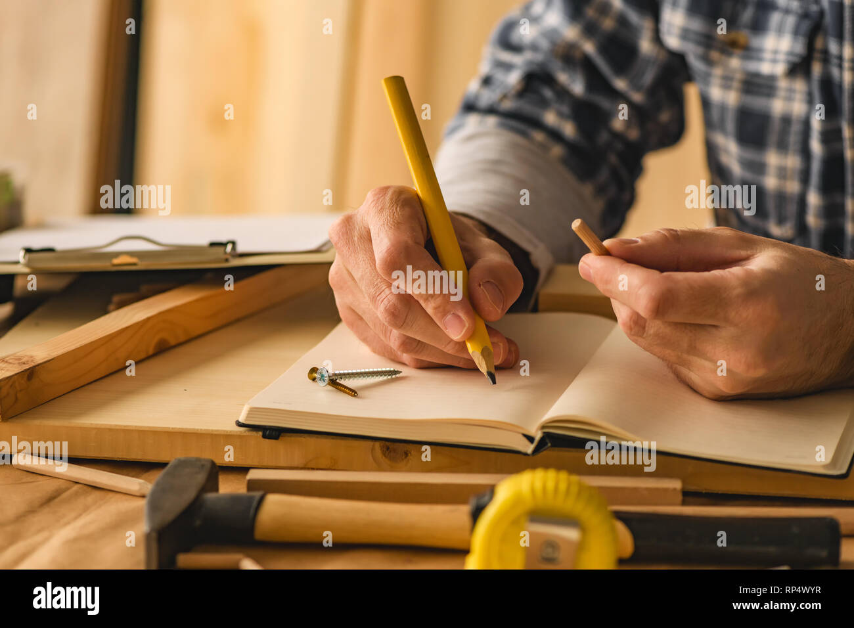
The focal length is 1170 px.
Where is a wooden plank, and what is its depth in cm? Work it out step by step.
Location: (443, 486)
Endpoints: (246, 482), (682, 491)
Span in pixels = √((682 − 246)² + (491 − 482)²) = 436 px
Physical span ≈ 18.5 cm
Depth = focal length × physical span / span in pixels = 1170 × 18.5 / 436 = 49.6 cm
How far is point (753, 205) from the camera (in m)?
0.85
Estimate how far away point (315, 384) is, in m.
0.56
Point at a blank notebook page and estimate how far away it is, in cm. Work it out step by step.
Location: (446, 387)
Endpoints: (248, 405), (592, 354)
Span in pixels = √((592 − 248)² + (405 − 354)²) = 348 px
Physical span ≈ 16.6 cm
Depth = focal length × physical span / span in pixels = 1170 × 16.6 / 348 = 55.8 cm
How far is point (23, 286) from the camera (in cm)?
76.1
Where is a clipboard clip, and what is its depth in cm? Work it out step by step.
Location: (128, 255)
Endpoints: (19, 258), (236, 251)
Span in pixels = √((236 − 19)² + (258 − 251)²) = 217 px
Physical span ≈ 12.5 cm
Depth = focal length × physical span / span in pixels = 1170 × 12.5 / 217 = 67.4 cm
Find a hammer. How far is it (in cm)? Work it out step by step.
Location: (443, 525)
Endpoints: (145, 509), (837, 545)
Span in pixels = √((837 − 145)² + (545 − 509)²) = 693 px
Physical span ≈ 27.5 cm
Depth = focal length × physical span / span in pixels = 1170 × 27.5 / 693 = 46.4 cm
